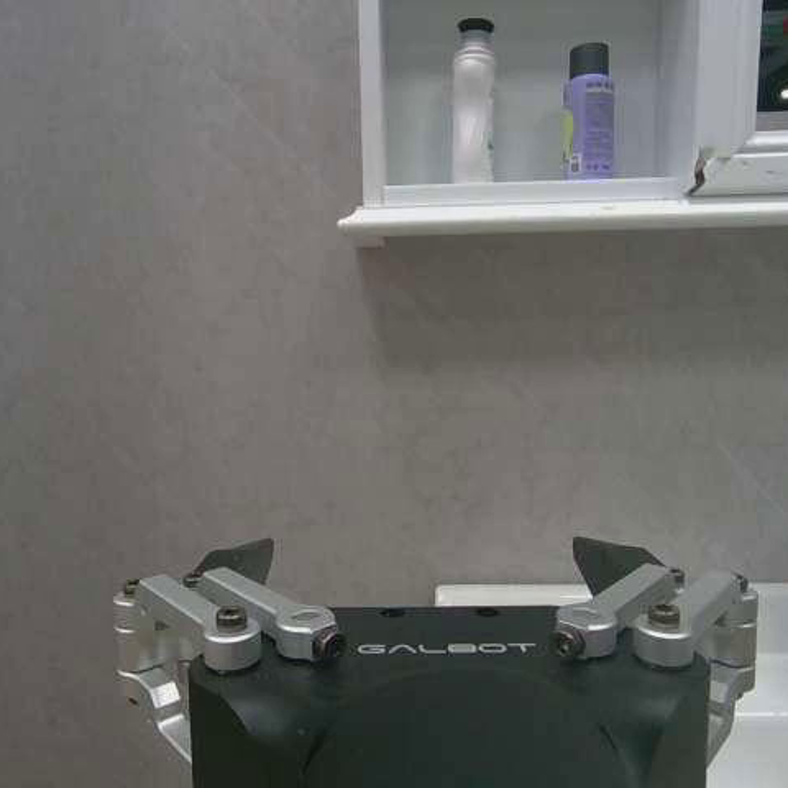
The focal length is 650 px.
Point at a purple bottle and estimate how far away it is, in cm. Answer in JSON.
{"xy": [591, 89], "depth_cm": 56.0}
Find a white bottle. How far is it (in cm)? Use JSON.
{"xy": [475, 61], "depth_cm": 56.7}
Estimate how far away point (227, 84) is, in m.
0.65
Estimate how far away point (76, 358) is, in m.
0.70
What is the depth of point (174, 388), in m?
0.70
